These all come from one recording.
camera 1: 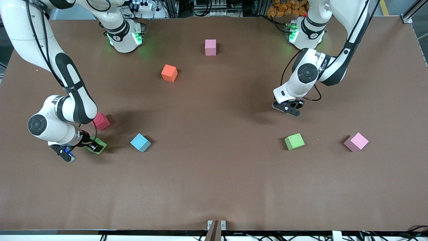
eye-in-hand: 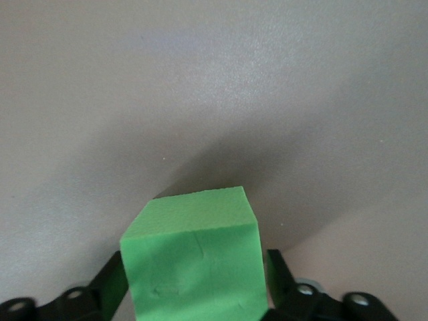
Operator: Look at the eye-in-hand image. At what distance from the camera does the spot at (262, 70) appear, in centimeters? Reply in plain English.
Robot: Around 15.6 centimetres.
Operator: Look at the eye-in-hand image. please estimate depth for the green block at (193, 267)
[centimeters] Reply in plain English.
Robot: I'd say 11.2 centimetres.
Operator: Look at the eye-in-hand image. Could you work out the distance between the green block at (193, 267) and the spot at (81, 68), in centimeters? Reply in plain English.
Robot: About 13.2 centimetres, straight-line.
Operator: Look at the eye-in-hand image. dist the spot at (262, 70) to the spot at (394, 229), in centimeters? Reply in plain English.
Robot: About 13.8 centimetres apart.
